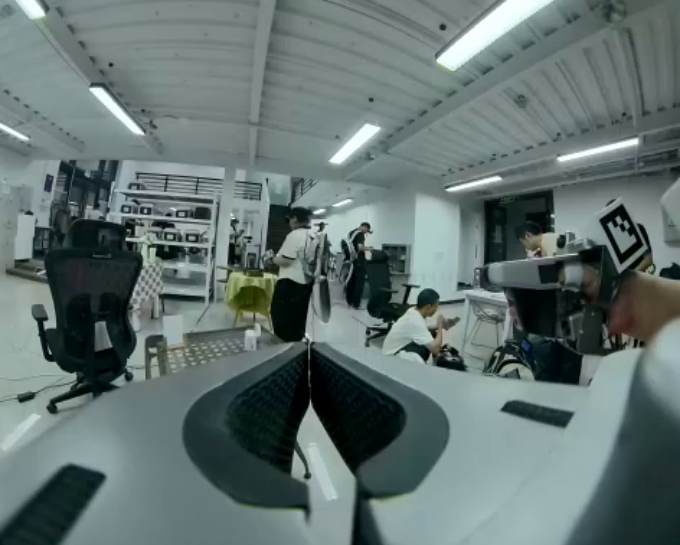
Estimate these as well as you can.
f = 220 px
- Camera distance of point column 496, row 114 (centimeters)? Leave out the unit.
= 197.9
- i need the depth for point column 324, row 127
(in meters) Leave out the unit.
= 2.719
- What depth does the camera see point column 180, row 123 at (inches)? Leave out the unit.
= 89.9
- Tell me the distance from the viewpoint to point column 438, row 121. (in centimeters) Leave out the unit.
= 215.7
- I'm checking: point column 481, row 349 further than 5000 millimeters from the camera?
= no
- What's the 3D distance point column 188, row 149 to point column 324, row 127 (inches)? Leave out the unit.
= 113.1
